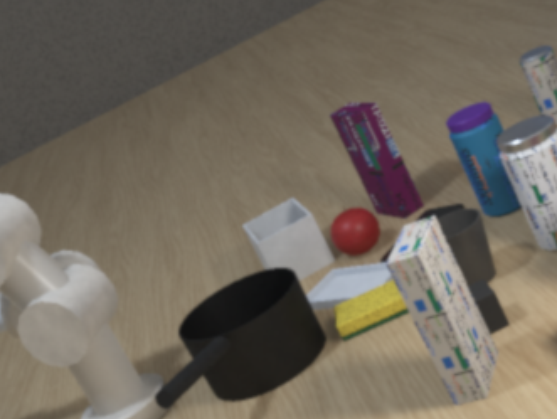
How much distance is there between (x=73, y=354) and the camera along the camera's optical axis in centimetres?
140.2

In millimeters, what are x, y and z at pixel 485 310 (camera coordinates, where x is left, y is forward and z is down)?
(-231, 1231, 113)

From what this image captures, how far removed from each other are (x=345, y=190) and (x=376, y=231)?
35.0 centimetres

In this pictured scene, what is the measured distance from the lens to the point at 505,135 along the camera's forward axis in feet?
4.404

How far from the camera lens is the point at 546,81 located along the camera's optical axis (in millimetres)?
1680

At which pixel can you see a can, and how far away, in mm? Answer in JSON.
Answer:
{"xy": [549, 84], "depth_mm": 1682}

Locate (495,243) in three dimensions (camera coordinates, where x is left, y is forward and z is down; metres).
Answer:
(-0.288, 1.462, 0.045)

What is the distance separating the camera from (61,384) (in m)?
1.747

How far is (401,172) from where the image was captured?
1691 mm

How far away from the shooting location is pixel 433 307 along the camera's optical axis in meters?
1.094

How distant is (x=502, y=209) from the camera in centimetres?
152.1

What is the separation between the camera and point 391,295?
1404 mm

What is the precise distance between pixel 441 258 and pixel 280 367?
1.070ft
